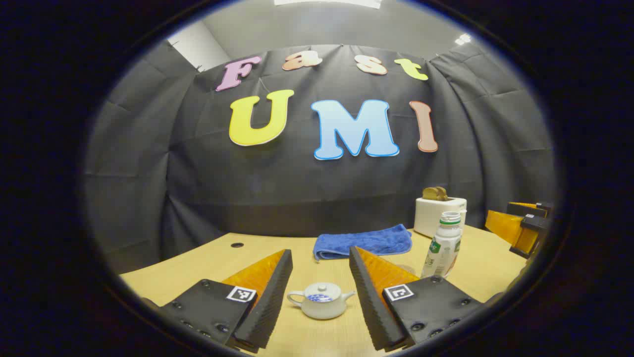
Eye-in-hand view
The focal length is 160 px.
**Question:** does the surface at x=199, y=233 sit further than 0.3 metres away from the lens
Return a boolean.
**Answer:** true

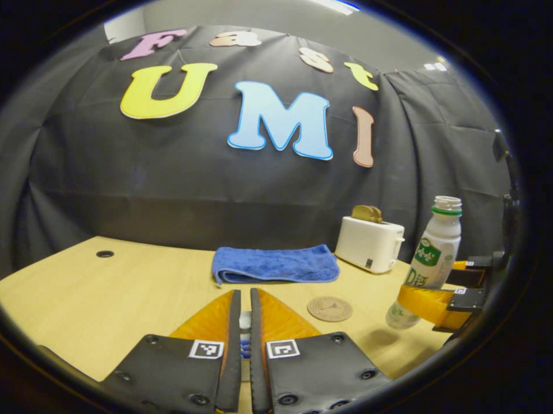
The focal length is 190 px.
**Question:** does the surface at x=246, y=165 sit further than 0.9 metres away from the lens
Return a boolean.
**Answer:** false

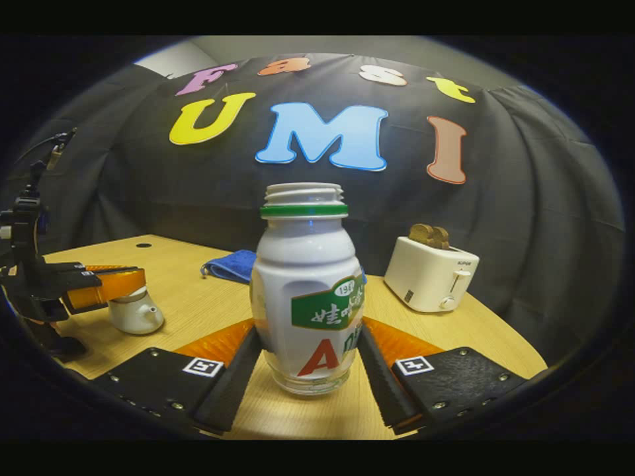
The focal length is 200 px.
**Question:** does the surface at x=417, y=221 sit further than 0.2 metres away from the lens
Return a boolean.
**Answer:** true

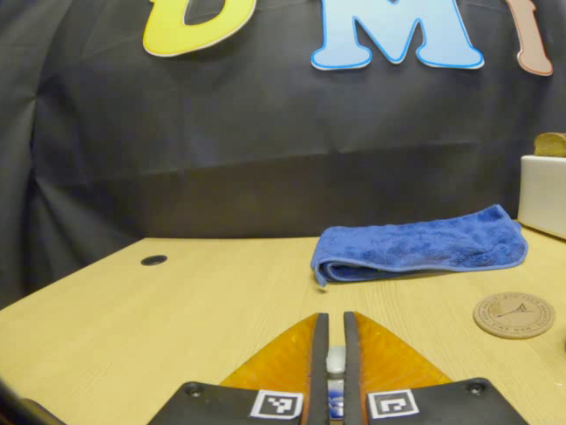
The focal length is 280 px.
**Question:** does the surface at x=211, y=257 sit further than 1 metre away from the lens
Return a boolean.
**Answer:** false

